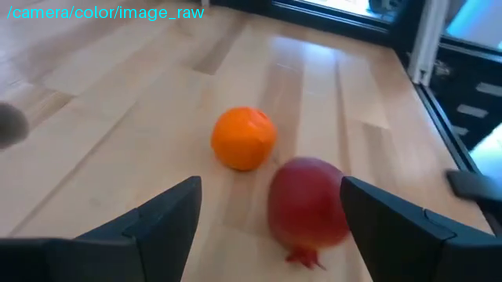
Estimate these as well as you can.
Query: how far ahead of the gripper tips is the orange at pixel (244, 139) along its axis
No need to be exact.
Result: around 5 cm
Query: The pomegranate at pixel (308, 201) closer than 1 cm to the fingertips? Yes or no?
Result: no
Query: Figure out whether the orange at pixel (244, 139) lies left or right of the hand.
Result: left
